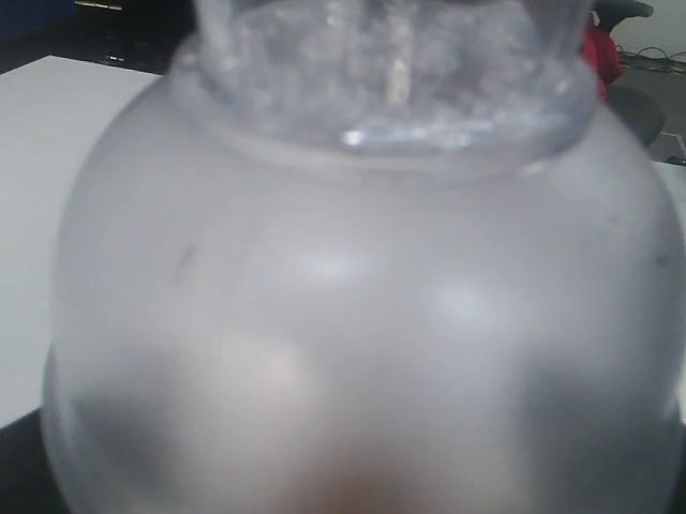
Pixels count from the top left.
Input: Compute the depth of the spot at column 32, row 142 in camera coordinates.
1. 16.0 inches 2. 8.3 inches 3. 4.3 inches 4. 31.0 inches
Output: 1.
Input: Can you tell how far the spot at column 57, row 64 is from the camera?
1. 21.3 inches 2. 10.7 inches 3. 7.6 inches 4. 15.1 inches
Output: 1.
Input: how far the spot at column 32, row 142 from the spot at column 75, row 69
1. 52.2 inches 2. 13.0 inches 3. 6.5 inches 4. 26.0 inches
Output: 3.
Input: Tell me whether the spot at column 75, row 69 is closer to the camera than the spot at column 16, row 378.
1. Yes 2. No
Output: 2.
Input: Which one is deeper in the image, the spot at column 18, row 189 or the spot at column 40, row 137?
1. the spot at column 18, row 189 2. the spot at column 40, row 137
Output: 2.
